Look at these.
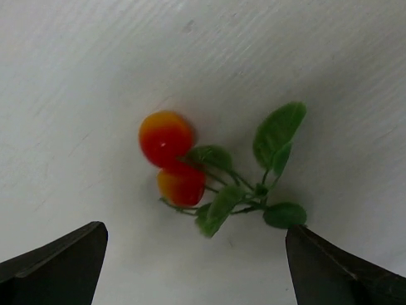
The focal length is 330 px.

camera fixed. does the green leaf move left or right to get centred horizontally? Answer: left
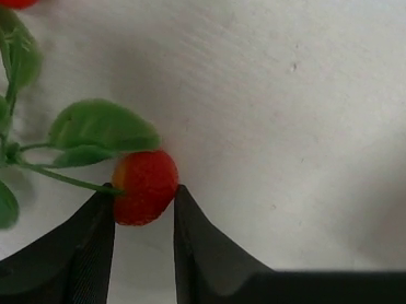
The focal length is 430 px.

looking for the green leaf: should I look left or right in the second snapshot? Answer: left
